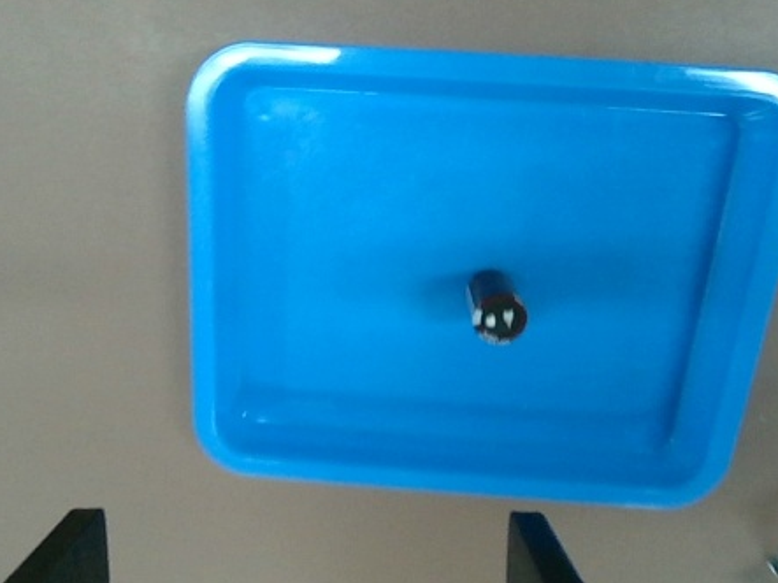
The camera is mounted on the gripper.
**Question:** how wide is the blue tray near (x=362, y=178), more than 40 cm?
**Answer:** No.

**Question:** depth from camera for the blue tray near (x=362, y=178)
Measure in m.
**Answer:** 0.40 m.

